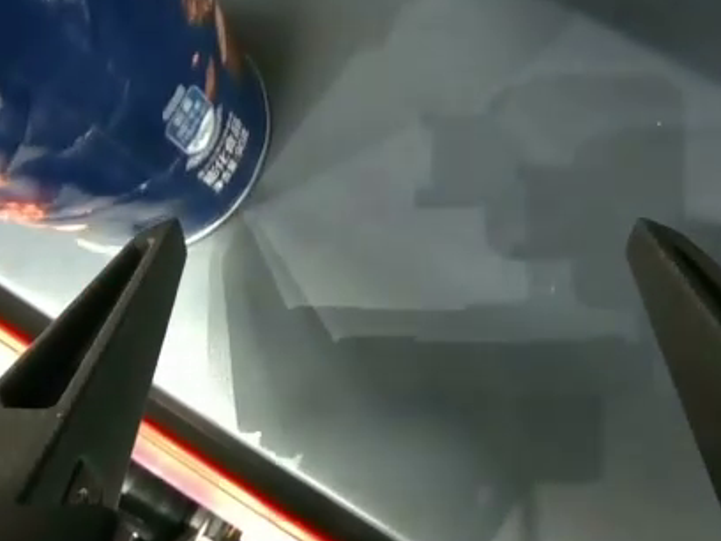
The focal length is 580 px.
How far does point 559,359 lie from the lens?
0.142 m

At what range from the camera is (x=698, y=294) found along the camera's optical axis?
9.8 cm

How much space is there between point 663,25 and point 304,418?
137 mm

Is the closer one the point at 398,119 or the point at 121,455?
the point at 121,455

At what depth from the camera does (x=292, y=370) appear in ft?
0.480

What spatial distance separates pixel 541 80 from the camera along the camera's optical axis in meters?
0.149

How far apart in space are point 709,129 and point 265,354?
0.125m

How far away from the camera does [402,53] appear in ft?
0.498

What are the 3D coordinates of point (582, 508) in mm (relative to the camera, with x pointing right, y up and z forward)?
(52, -56, 137)

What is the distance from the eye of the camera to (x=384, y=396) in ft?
0.471

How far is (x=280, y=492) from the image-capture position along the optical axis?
0.477ft

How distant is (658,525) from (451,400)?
0.054 m

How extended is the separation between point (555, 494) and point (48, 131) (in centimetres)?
12.9

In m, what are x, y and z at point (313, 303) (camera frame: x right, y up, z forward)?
(-0.012, -0.008, 0.147)

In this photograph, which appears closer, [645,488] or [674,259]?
[674,259]

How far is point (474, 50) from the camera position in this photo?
0.151 m

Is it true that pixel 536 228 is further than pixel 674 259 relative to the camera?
Yes

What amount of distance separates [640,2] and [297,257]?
11.2cm

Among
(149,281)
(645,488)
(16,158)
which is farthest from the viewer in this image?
(645,488)

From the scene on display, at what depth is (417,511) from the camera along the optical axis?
0.461ft

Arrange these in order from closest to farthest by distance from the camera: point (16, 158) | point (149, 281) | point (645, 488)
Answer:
point (16, 158)
point (149, 281)
point (645, 488)

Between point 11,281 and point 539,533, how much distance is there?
14.9 centimetres

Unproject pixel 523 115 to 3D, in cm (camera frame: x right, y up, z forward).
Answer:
(4.2, 4.0, 14.8)
